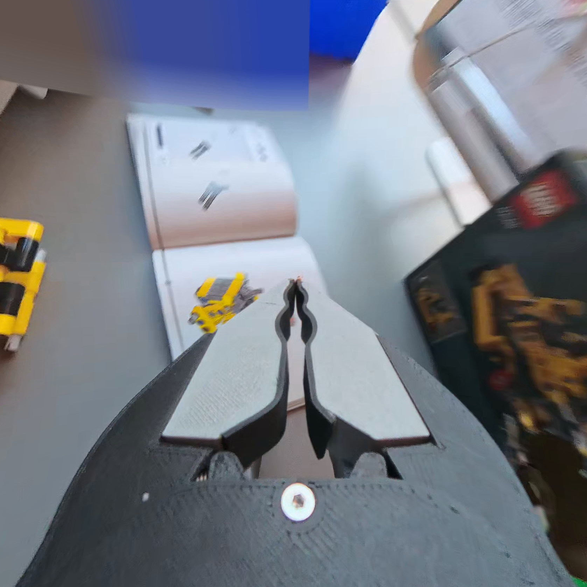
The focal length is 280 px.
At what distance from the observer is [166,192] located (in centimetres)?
18.5

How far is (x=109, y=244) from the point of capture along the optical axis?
178 mm

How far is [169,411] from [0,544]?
4.74 inches

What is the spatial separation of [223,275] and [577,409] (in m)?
0.190

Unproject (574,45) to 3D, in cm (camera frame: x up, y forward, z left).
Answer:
(16.0, 19.1, -18.3)

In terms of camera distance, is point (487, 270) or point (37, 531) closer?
point (37, 531)

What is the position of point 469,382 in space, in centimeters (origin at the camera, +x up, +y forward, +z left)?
(-5.8, 17.5, -11.2)

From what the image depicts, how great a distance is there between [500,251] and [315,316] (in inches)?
4.71

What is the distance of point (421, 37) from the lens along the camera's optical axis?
25.6 cm

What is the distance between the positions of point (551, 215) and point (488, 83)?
0.155m

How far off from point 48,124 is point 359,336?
0.256 m

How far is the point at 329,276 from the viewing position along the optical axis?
0.707ft

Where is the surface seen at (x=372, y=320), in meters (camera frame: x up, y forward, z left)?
(-0.021, 0.208, -0.059)

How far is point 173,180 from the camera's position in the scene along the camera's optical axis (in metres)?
0.190

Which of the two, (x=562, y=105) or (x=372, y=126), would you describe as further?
(x=372, y=126)

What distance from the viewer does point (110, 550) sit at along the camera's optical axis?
4.2cm

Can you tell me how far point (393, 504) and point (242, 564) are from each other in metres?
0.027

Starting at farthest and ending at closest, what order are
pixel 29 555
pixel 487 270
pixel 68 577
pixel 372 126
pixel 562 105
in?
pixel 372 126 > pixel 562 105 > pixel 487 270 > pixel 29 555 > pixel 68 577

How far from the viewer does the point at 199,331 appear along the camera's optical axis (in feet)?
0.527

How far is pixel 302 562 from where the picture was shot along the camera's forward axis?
40 millimetres

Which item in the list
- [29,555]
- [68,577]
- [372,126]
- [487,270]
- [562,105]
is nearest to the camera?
[68,577]

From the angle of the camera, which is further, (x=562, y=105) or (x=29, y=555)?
(x=562, y=105)

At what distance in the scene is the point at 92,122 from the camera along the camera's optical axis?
0.706ft
